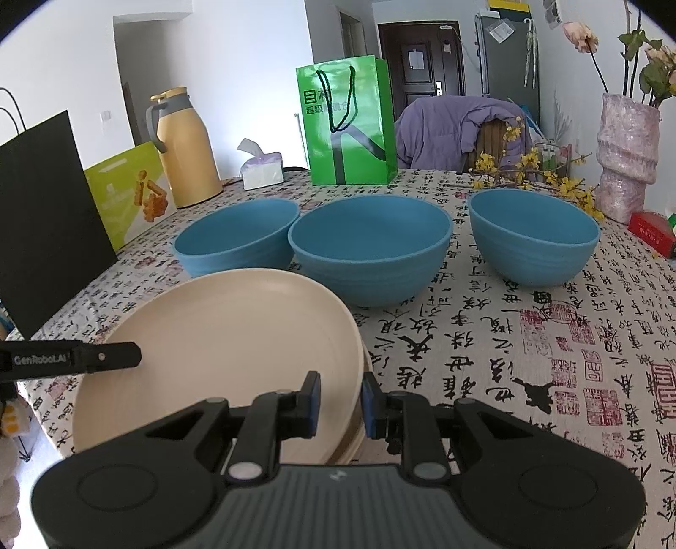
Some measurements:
Query: the depth at the green bag?
Result: approx. 52.9 centimeters
Query: need width of the blue bowl at 374,248
Result: approx. 12.3 centimeters
